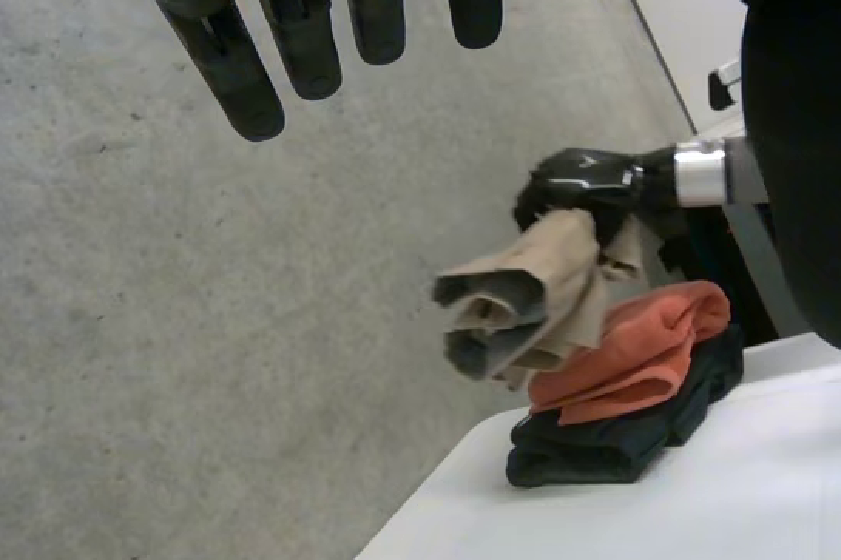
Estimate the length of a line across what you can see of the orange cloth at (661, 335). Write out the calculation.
True size ≈ 22.6 cm
Edge pixels: (561, 423), (717, 287)
Size in the image = √((717 - 561)² + (423 - 287)²) = 207 px
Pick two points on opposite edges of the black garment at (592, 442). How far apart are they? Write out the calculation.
True size ≈ 28.4 cm
Edge pixels: (509, 481), (741, 376)
Size in the image = √((741 - 509)² + (481 - 376)²) = 255 px
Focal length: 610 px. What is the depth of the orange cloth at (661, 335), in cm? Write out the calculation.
Distance from the camera = focal length × true size / size in the image = 610 × 22.6 / 207 = 66.6 cm
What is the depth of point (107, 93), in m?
0.696
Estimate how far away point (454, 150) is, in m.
1.205
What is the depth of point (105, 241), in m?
0.642
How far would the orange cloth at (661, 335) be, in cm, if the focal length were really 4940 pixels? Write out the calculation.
Distance from the camera = focal length × true size / size in the image = 4940 × 22.6 / 207 = 539.3 cm
